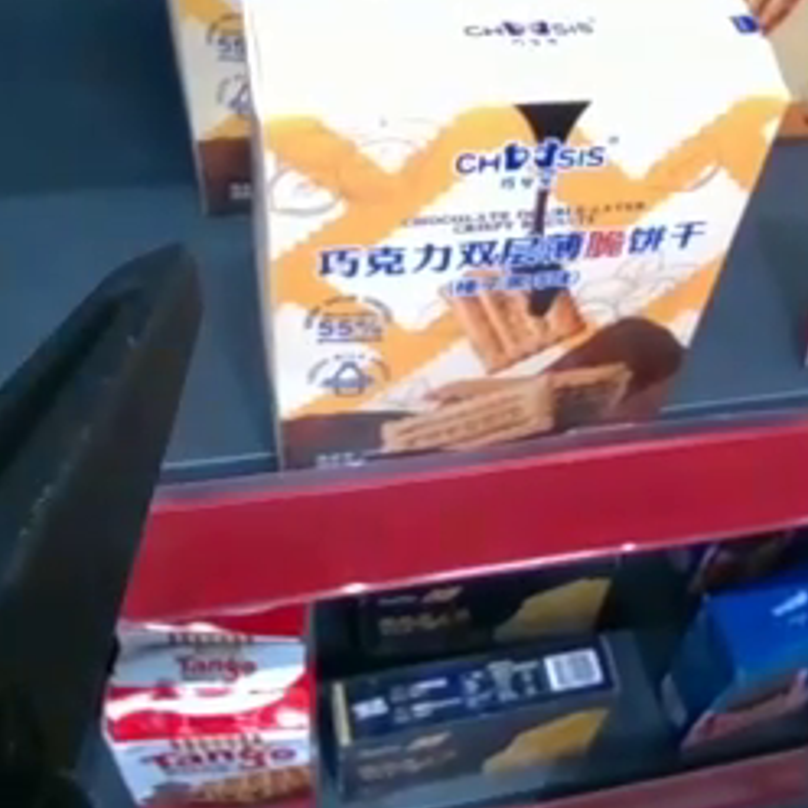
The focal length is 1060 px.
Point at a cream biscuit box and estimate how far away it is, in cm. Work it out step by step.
Pixel: (496, 210)
Edge pixels: (259, 228), (747, 203)
Size in pixels = √((747 - 259)² + (228 - 203)²) = 489 px
Physical size ≈ 11.8 cm
Distance = focal length · physical size / size in pixels = 1060 · 11.8 / 489 = 25.6 cm
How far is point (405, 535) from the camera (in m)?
0.328
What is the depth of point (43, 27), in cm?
43.5
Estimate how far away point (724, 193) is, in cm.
26.0
